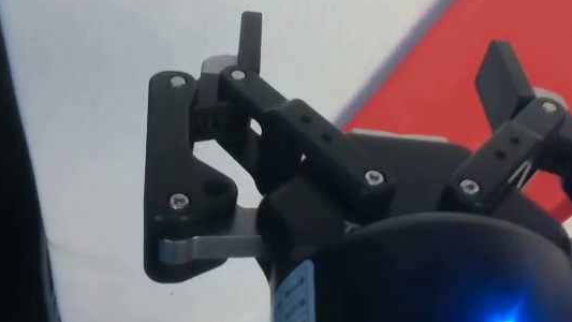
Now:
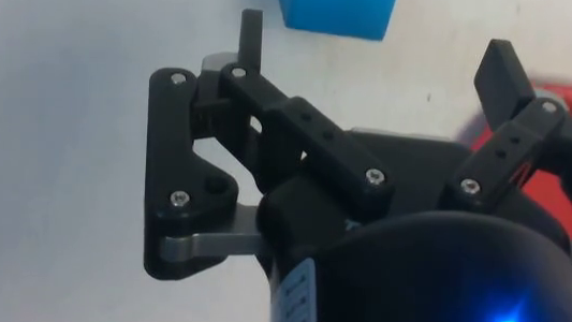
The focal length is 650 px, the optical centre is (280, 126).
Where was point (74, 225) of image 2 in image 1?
[120, 57]
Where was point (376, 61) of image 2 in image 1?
out of view
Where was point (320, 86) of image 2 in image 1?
out of view
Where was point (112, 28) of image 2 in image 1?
out of view
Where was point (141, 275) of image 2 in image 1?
hidden
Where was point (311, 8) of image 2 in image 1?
out of view
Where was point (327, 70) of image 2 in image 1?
out of view
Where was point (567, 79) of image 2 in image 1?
out of view
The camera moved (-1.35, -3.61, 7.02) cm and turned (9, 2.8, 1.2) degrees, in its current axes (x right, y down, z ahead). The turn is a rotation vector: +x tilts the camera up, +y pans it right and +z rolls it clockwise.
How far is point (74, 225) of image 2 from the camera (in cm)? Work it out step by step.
Match in image 1: (120, 57)
Lens distortion: small
With the camera's turn undone = (120, 57) rotated by (-9, -2.8, -1.2) degrees = (86, 163)
Disparity in y = 163 - 225 = -62 px
Pixels from centre = 163 - 126 = 37 px
Depth = (focal length · move down - pixels from centre · move ahead) / disparity = (650 · (-3.61) - 37 · 7.02) / (-62) = (-2346.5 - 259.74) / (-62) = -2606.24 / (-62) = 42.0 cm
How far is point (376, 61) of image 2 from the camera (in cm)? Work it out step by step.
Match in image 1: out of view, so can't triangulate
Depth by eye ≈ 37.5 cm
